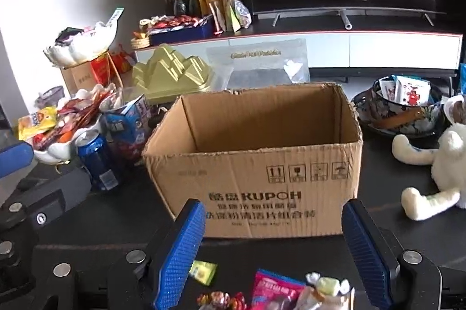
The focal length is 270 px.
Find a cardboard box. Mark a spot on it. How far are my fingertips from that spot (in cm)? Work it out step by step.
Where the fingertips would meet: pixel (276, 204), depth ≈ 12.9 cm
Cardboard box: pixel (270, 159), depth ≈ 25.7 cm
Ahead = object depth - fingertip depth = 25.7 - 12.9 = 12.8 cm
Right of the fingertips ≈ -0.4 cm
Down from the fingertips ≈ -0.8 cm
Distance = √(ahead² + right² + down²) = √(12.8² + (-0.4)² + (-0.8)²) = 12.8 cm
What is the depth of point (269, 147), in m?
0.423
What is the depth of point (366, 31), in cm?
124.2
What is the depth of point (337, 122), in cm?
37.0
